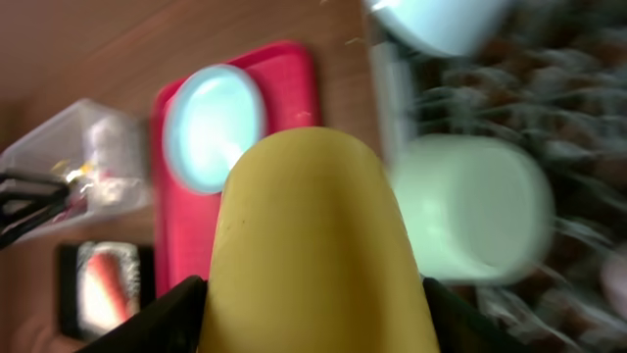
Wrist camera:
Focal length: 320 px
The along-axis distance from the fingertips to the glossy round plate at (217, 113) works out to 39.8 cm.
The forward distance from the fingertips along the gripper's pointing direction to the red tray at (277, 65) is 38.0 cm.
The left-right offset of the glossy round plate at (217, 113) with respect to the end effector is 14.3 cm left.
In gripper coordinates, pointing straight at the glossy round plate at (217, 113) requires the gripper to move down.
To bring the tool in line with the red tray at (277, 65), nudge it left.
